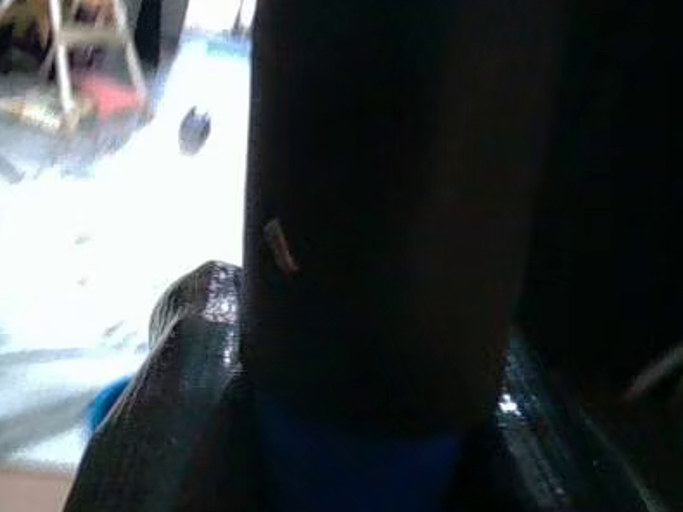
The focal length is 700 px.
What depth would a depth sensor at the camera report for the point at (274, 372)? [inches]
2.3

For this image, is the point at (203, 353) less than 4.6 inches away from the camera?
Yep.

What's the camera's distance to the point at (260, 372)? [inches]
2.4

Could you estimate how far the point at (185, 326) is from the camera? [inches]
2.8

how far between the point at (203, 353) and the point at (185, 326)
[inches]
0.2

